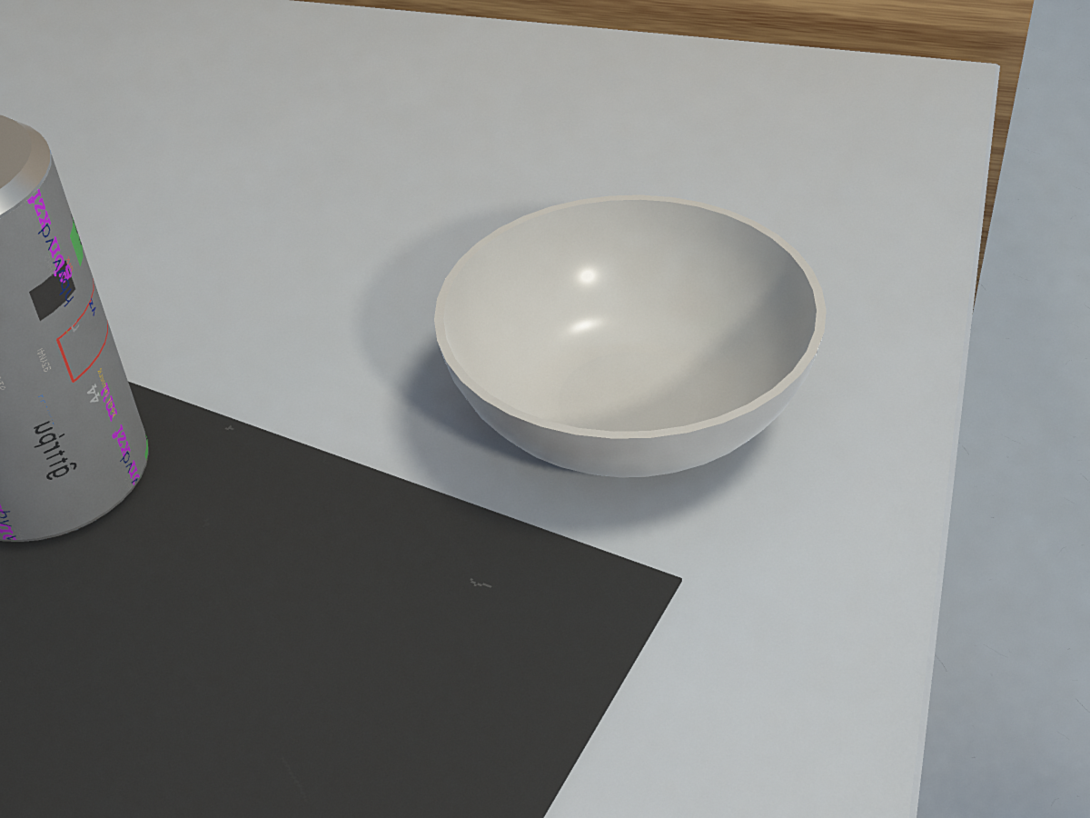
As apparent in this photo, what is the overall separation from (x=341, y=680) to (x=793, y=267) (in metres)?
0.200

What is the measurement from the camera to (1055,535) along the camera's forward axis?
57.75 inches

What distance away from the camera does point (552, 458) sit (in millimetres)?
426

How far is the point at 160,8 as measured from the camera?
727 millimetres

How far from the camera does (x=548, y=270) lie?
19.68 inches

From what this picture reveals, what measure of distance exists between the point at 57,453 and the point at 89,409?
0.016 m

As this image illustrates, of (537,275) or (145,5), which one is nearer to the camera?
(537,275)

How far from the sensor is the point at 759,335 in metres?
0.480

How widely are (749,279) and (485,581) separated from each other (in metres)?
0.146

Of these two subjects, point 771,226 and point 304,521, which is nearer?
point 304,521

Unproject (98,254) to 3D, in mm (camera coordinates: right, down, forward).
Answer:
(-181, -62, 565)

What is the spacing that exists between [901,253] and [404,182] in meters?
0.207

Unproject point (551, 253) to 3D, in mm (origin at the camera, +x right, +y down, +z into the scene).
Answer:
(2, -56, 499)

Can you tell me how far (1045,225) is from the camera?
1.871 metres

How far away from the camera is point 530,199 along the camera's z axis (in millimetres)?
579

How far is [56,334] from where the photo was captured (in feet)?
1.326

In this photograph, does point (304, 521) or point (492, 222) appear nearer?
point (304, 521)
